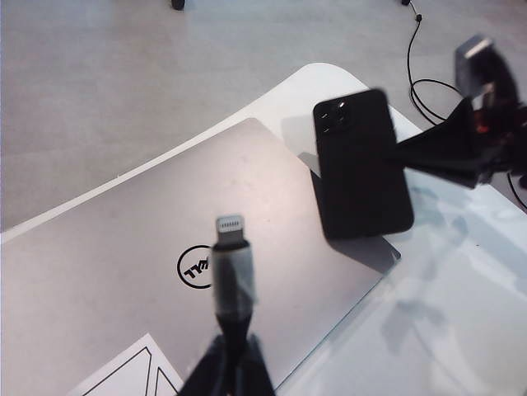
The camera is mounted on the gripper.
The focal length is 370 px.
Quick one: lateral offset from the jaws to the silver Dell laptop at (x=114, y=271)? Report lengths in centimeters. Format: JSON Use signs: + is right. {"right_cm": -12.1}
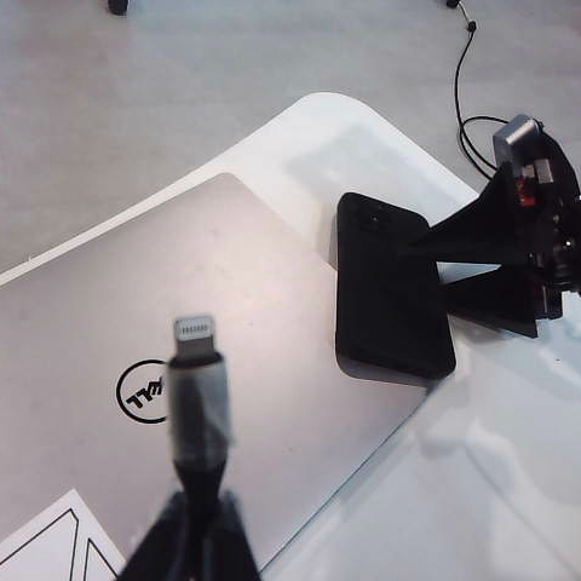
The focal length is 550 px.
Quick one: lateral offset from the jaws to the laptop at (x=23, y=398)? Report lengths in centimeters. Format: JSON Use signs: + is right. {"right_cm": -12.1}
